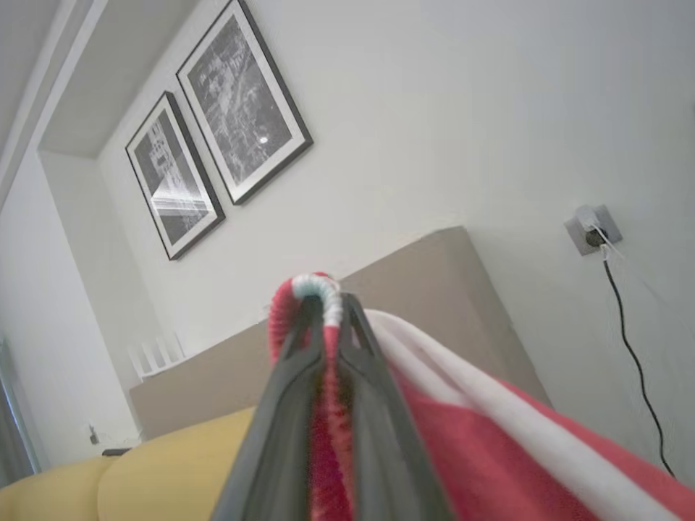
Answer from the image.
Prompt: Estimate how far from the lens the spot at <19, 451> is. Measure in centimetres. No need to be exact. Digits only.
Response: 234

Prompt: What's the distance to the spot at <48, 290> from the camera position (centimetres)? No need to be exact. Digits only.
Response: 175

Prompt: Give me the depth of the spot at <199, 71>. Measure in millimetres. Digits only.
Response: 1409

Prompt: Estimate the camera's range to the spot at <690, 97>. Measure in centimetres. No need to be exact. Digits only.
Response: 74

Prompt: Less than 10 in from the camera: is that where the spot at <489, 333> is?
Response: nope

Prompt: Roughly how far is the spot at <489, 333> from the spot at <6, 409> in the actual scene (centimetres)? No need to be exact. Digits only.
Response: 346

